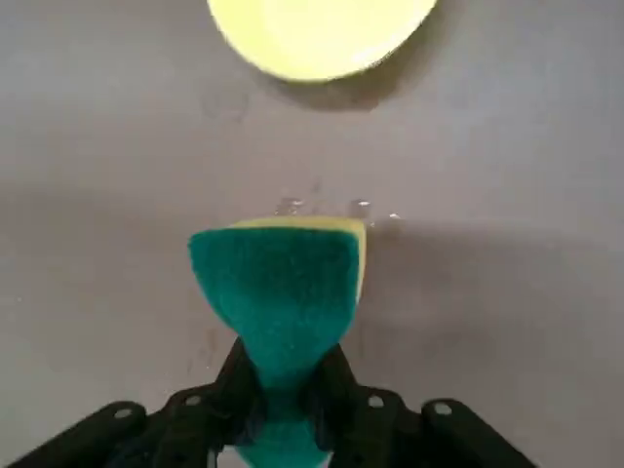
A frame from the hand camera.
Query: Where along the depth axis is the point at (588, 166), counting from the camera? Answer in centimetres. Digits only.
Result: 18.5
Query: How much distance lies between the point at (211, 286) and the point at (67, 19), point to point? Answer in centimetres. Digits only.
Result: 25.9
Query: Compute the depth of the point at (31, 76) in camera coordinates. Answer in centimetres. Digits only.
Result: 27.6
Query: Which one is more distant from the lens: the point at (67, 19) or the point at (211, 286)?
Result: point at (67, 19)
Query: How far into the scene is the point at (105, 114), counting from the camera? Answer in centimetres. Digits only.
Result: 26.2
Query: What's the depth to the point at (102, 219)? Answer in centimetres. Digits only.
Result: 27.8
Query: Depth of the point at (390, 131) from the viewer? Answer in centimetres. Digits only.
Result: 21.0
